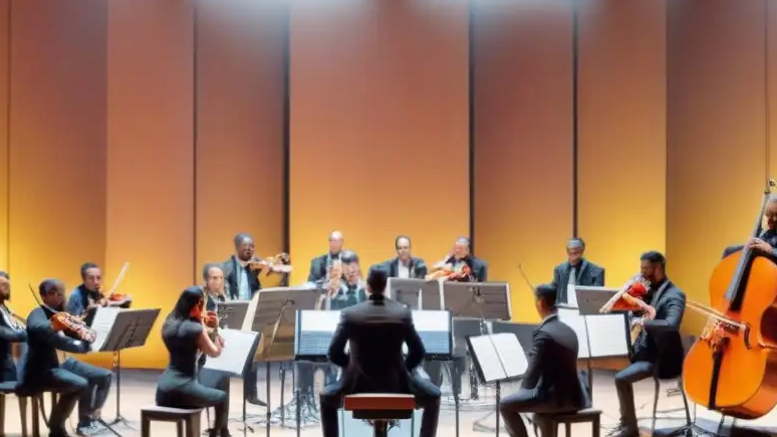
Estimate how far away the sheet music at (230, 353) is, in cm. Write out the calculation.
Opposite edges: (246, 330), (234, 376)
True span ≈ 26.5 cm
Apparent span = sqrt((246 - 234)^2 + (376 - 330)^2) = 48 px
Focal length ≈ 1130 px
Distance from the camera = focal length * true span / apparent span = 1130 * 26.5 / 48 = 623.9 cm
